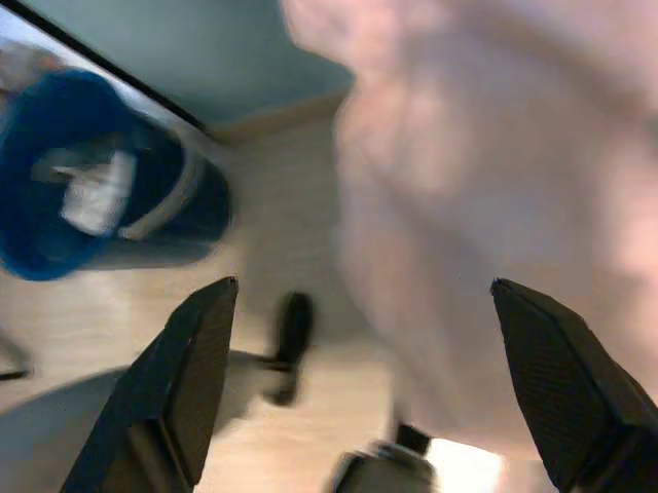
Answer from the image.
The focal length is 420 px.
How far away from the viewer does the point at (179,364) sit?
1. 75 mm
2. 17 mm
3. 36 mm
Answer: 1
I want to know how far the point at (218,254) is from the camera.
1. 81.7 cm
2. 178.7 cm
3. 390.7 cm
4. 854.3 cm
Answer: 1
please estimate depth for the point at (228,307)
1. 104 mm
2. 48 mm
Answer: 1
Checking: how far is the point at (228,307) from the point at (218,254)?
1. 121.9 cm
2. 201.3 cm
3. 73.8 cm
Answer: 3
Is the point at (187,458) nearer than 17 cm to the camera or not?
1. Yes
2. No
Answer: 1
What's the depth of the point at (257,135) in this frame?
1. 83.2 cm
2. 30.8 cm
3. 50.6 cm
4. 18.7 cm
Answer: 1
